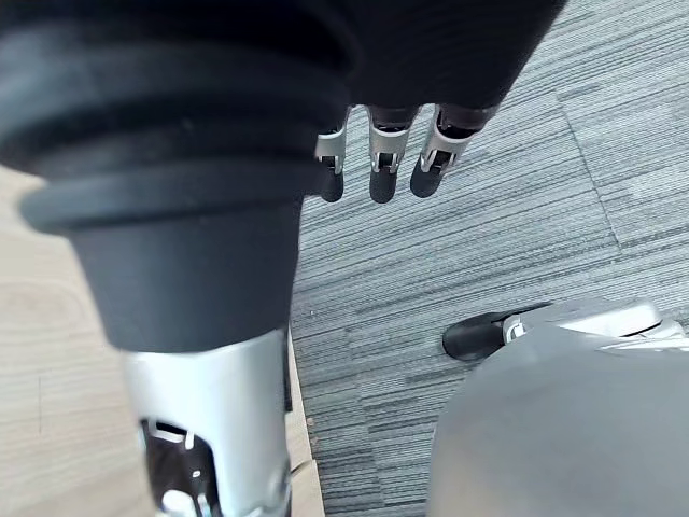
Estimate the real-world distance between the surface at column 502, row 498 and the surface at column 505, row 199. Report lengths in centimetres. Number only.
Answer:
56.3
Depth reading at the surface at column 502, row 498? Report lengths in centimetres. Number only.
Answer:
9.0
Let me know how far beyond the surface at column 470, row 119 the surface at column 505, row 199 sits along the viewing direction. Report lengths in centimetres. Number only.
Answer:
45.4
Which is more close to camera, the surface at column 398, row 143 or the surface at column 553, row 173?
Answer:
surface at column 398, row 143
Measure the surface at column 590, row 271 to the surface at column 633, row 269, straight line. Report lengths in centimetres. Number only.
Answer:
5.7
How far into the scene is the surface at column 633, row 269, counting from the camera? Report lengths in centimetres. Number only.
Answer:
48.3
